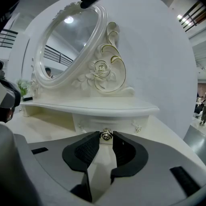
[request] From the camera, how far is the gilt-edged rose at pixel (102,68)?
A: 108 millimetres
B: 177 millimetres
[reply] B: 177 millimetres
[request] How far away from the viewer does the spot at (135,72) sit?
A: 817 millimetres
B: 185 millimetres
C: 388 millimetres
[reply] B: 185 millimetres
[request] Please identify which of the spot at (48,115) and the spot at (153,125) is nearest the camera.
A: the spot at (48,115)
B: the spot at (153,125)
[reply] B: the spot at (153,125)
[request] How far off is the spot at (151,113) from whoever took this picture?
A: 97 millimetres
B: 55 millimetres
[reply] A: 97 millimetres
